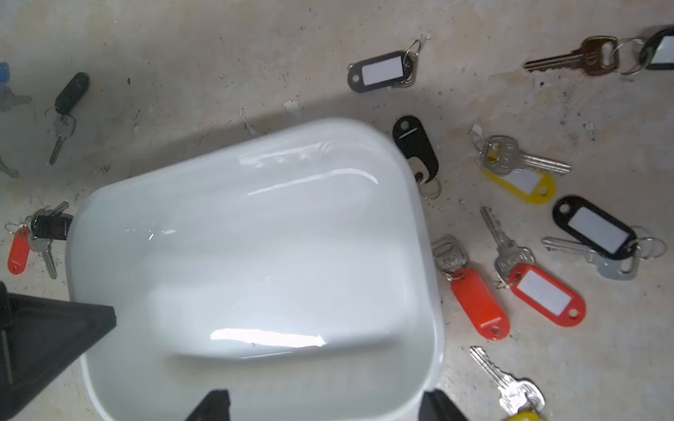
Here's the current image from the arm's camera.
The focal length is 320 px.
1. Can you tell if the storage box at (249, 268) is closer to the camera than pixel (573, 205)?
Nope
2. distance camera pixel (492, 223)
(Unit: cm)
Its depth is about 22.8 cm.
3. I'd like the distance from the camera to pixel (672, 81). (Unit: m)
Somewhere near 0.215 m.
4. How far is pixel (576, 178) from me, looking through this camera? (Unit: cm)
The depth is 22.1 cm.
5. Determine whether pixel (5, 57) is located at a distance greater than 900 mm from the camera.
Nope
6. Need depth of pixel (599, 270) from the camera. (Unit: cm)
Estimated at 21.4 cm.
